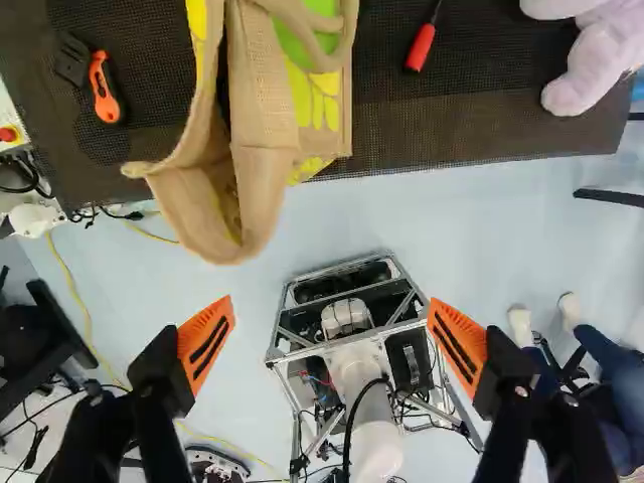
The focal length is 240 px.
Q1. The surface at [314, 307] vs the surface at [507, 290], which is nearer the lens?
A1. The surface at [314, 307] is closer.

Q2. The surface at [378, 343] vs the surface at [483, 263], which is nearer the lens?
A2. The surface at [378, 343] is closer.

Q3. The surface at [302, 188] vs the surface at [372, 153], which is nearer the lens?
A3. The surface at [372, 153] is closer.

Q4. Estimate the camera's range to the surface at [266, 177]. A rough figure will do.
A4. 18 centimetres, roughly.

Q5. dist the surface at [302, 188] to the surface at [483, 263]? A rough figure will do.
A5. Somewhere around 102 centimetres.

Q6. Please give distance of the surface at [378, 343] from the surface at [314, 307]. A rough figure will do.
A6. I'd say 26 centimetres.

